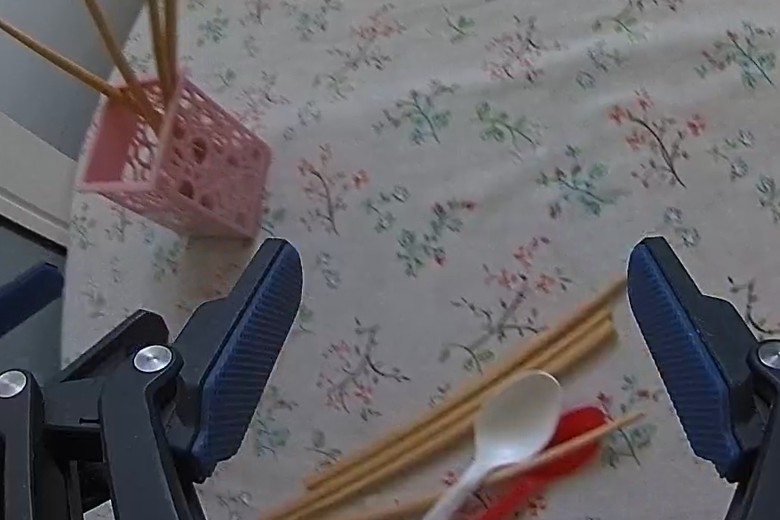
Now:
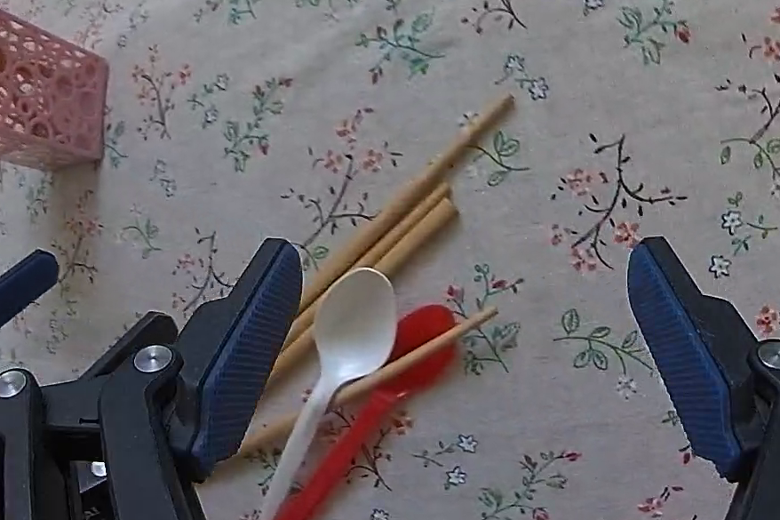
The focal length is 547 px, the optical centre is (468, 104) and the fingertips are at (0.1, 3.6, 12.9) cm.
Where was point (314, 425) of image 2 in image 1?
[456, 505]
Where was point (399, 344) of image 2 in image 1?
[553, 439]
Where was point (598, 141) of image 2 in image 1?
[733, 283]
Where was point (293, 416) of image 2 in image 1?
[434, 495]
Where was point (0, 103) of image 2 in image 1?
[173, 169]
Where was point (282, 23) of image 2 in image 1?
[466, 152]
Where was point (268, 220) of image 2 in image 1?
[434, 321]
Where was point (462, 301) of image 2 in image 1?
[609, 406]
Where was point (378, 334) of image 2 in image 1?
[536, 429]
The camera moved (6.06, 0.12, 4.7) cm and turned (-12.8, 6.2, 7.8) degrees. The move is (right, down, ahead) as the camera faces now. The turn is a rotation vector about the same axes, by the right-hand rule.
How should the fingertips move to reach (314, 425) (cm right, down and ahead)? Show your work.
Match in image 1: (456, 505)
Lens distortion: too large to triangulate
Estimated depth ≈ 20.6 cm
Right of the camera ≈ -6.8 cm
Down from the camera ≈ 14.3 cm
Offset = (right, down, depth) − fingertips = (-6.8, 14.3, 20.6) − (0.1, 3.6, 12.9) = (-6.9, 10.7, 7.7) cm
Between the fingers? no
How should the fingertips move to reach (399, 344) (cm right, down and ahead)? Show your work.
Match in image 1: (553, 439)
Lens distortion: too large to triangulate
Estimated depth ≈ 21.2 cm
Right of the camera ≈ -2.9 cm
Down from the camera ≈ 10.1 cm
Offset = (right, down, depth) − fingertips = (-2.9, 10.1, 21.2) − (0.1, 3.6, 12.9) = (-3.0, 6.5, 8.3) cm
Between the fingers? no
